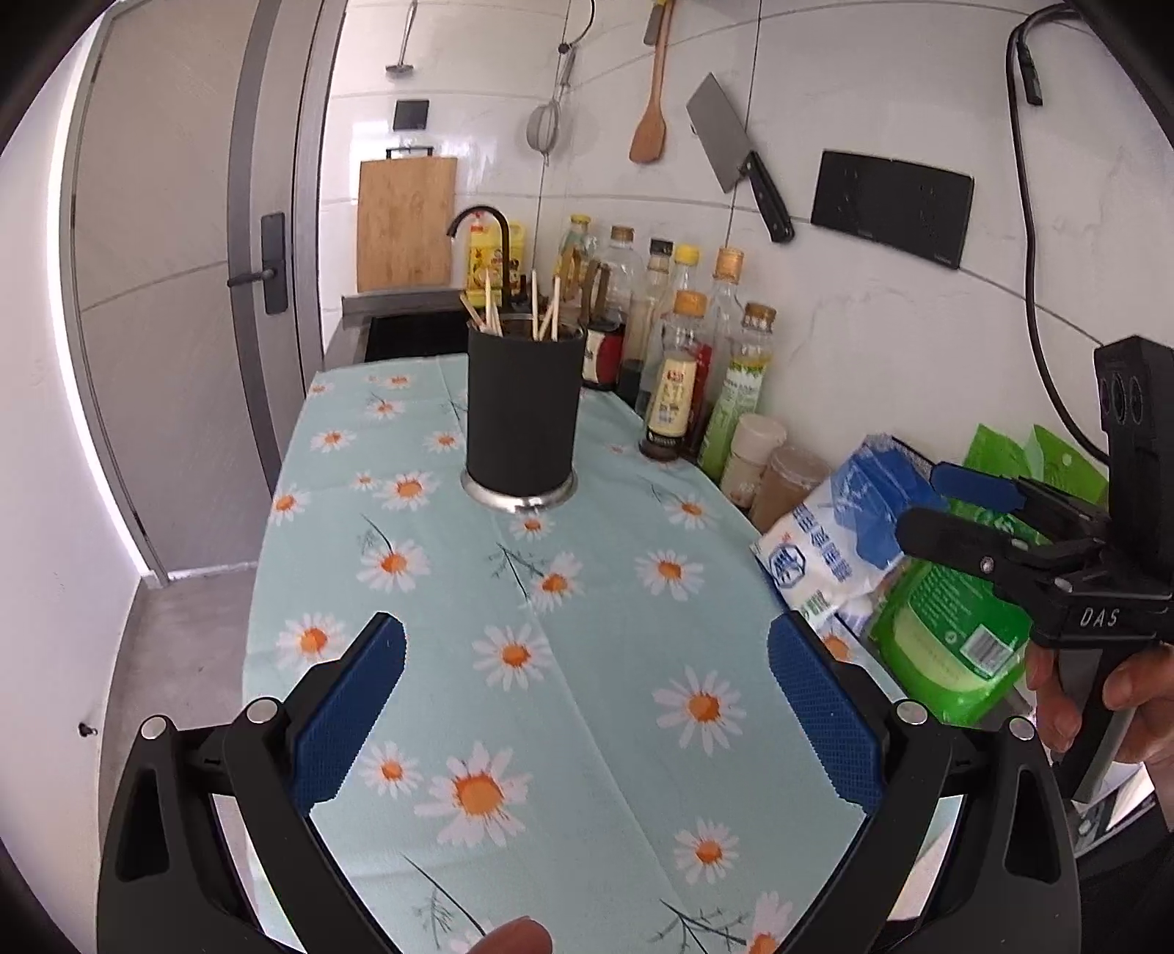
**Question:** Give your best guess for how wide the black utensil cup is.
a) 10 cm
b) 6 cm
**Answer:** a)

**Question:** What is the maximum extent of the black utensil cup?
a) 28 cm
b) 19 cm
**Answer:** b)

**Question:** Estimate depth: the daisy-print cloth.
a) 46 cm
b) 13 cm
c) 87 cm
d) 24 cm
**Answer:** d)

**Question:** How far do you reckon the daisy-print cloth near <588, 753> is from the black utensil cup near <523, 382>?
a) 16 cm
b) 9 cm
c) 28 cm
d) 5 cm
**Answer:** c)

